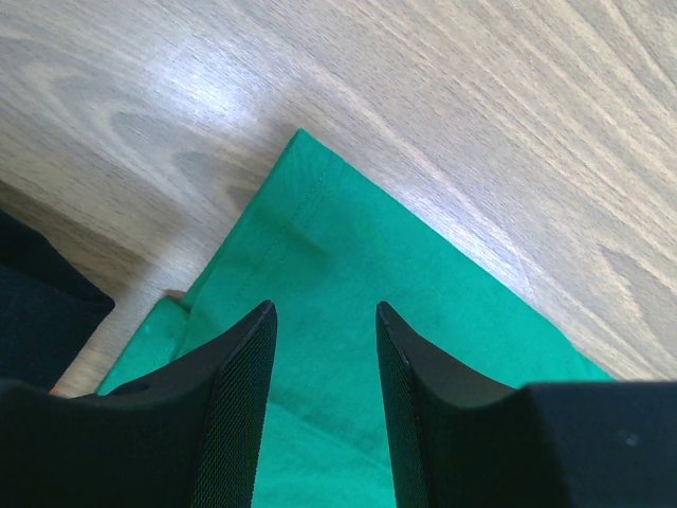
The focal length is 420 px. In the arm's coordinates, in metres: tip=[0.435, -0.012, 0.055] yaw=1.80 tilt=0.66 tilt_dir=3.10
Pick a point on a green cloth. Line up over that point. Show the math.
Green cloth: at (323, 246)
Spot straight below the gripper: (310, 283)
Offset right in the picture ~ 0.006 m
Offset up in the picture ~ 0.016 m
Picture right, in the arm's axes = (cos(yaw), sin(yaw)) = (cos(1.80), sin(1.80)) = (-0.227, 0.974)
Picture up, in the arm's axes = (-sin(yaw), cos(yaw)) = (-0.974, -0.227)
Move = offset right * picture right + offset up * picture up = 0.006 * (-0.227, 0.974) + 0.016 * (-0.974, -0.227) = (-0.017, 0.002) m
New position = tip + move = (0.435, -0.012) + (-0.017, 0.002) = (0.418, -0.010) m
Length of the move = sqrt((-0.017)**2 + 0.002**2) = 0.017 m
Lined up before the move (within 0.02 m)? 0.017 < 0.02, so yes
